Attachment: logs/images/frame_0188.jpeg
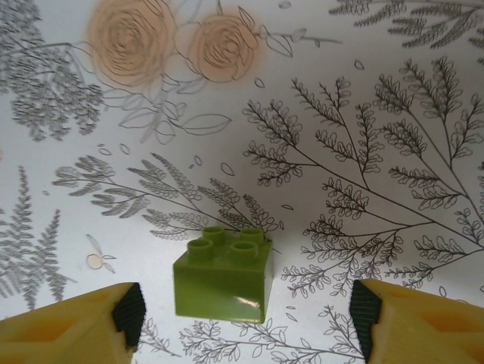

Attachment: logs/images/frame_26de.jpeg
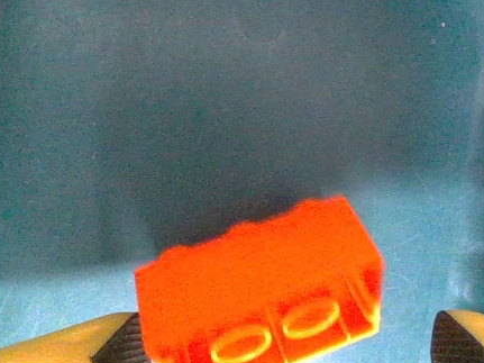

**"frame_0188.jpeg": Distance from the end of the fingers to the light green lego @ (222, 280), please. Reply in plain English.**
10 mm away.

